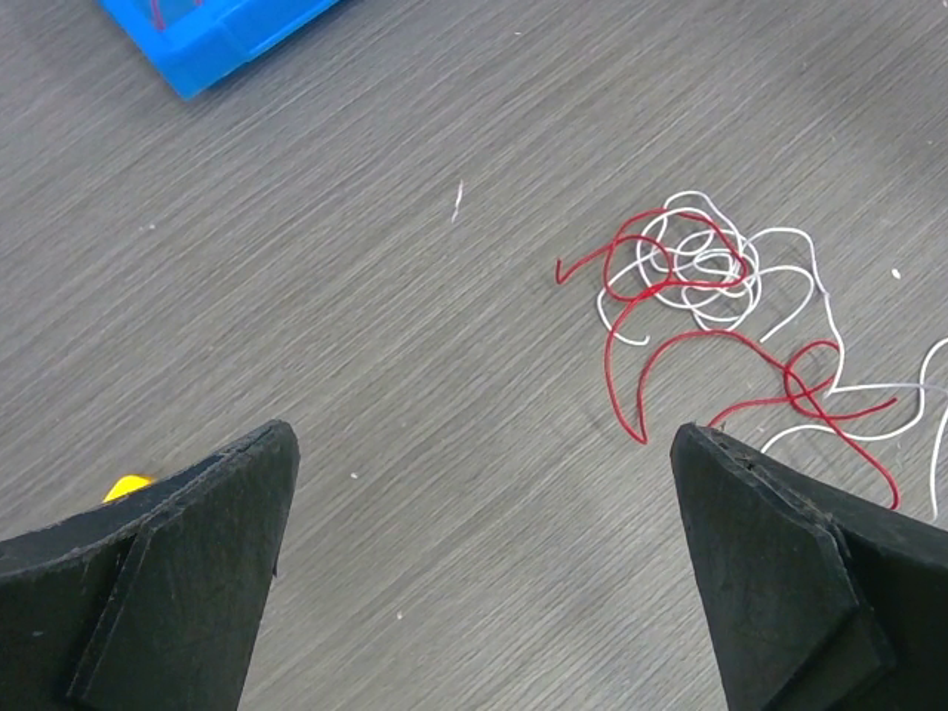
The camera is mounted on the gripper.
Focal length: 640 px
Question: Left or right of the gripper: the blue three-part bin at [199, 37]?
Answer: left

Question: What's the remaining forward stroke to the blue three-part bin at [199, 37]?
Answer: 0.256 m

